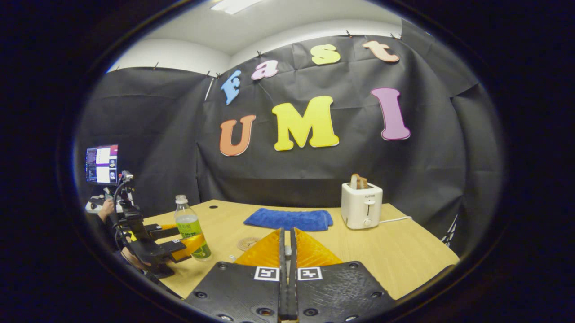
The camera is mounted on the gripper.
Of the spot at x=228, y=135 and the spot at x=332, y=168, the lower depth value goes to the spot at x=332, y=168.
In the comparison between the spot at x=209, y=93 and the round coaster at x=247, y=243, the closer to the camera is the round coaster at x=247, y=243.
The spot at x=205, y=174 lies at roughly 41.6 inches from the camera.
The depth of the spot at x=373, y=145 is 21.4 inches.
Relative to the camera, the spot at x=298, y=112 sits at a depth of 28.0 inches.
